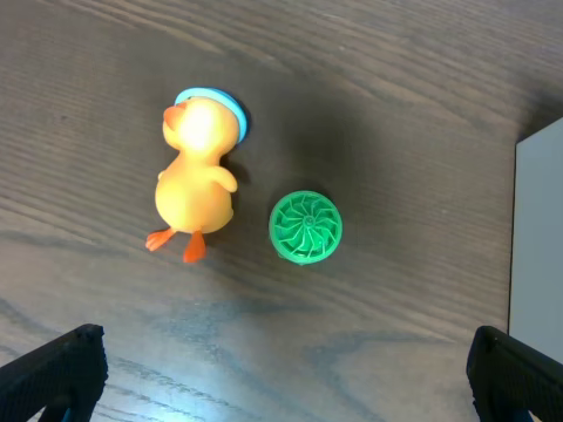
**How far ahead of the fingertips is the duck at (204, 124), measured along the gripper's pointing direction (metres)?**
Depth-wise, along the approach, the duck at (204, 124) lies in front of the fingers by 0.184 metres.

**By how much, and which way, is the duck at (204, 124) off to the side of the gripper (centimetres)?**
For the fingers to line up with the duck at (204, 124), the hand should shift 5.1 centimetres to the left.

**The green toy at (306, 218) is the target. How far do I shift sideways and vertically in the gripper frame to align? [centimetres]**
In the end effector's frame, pointing the fingers straight at the green toy at (306, 218) calls for a shift of 1.8 centimetres to the right and 4.9 centimetres down.

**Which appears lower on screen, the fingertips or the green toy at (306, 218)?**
In the 2D image, the fingertips appear lower than the green toy at (306, 218).

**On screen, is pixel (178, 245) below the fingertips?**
No.

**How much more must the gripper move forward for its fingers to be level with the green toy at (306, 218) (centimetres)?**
In the gripper's forward direction, the gap from the tips to the green toy at (306, 218) measures 16.5 centimetres.

